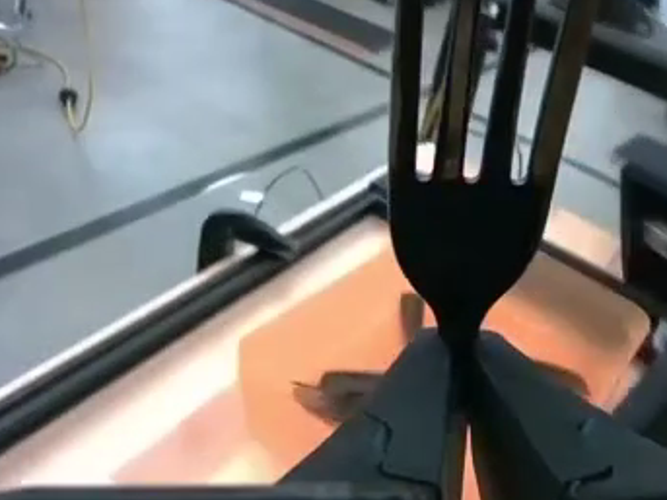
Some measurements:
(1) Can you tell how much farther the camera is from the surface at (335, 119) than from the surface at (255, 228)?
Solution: 221.5 cm
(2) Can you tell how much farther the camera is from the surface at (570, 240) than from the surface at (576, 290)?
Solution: 14.3 cm
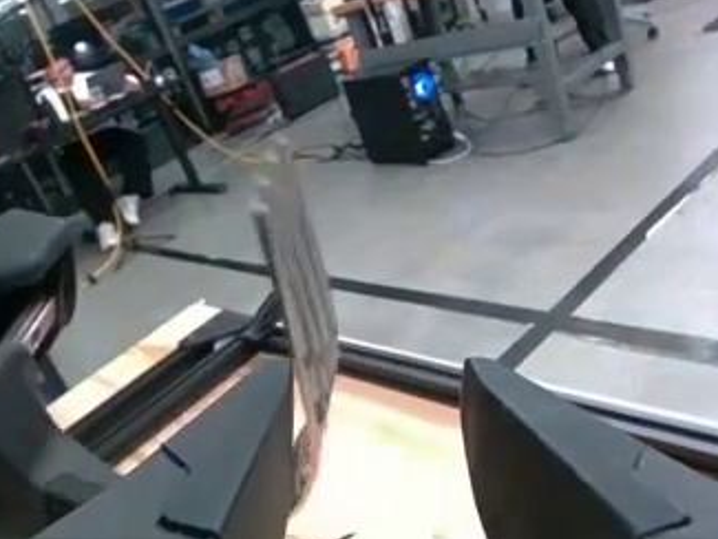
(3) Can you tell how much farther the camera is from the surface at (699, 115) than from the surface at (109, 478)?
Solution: 287.6 cm
